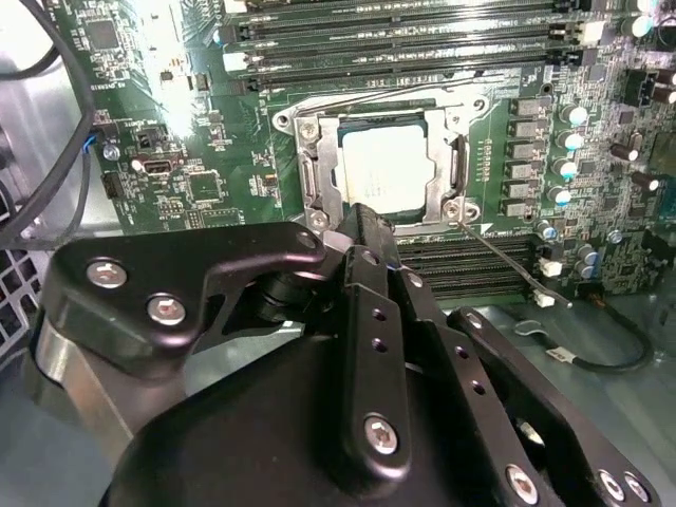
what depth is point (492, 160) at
Depth: 214 mm.

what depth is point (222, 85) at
Depth: 196 mm.

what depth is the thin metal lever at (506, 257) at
Depth: 237 mm.

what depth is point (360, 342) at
Depth: 80 mm.

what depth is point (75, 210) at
Depth: 240 mm.

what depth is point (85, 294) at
Depth: 64 mm.

